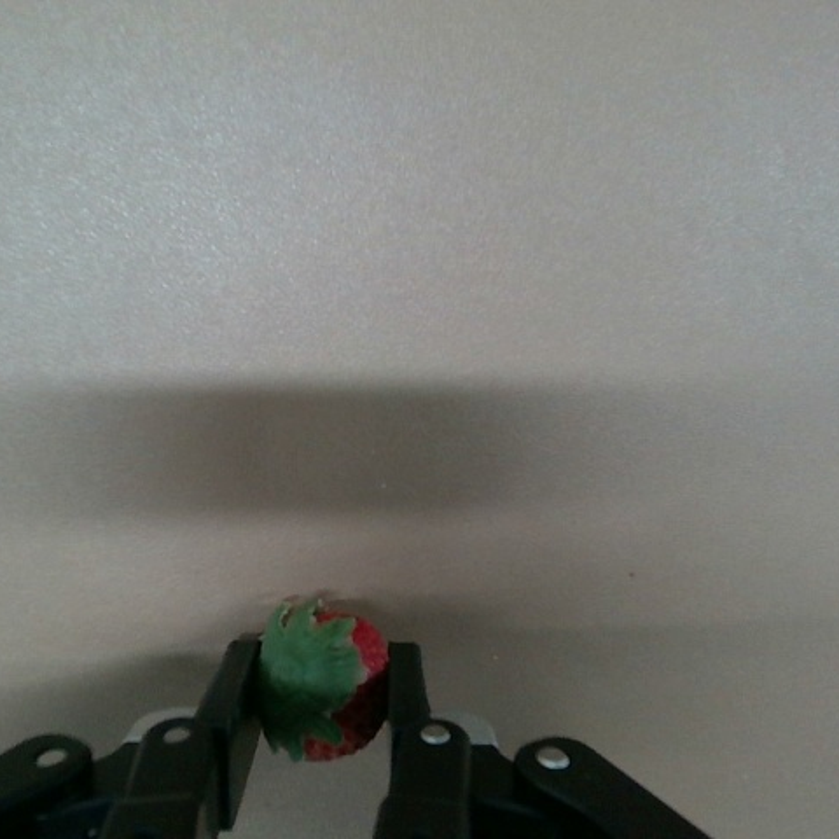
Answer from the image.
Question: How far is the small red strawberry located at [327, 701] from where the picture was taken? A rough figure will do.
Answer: Estimated at 14cm.

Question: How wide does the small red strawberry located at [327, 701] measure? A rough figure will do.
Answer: That'd be about 3cm.

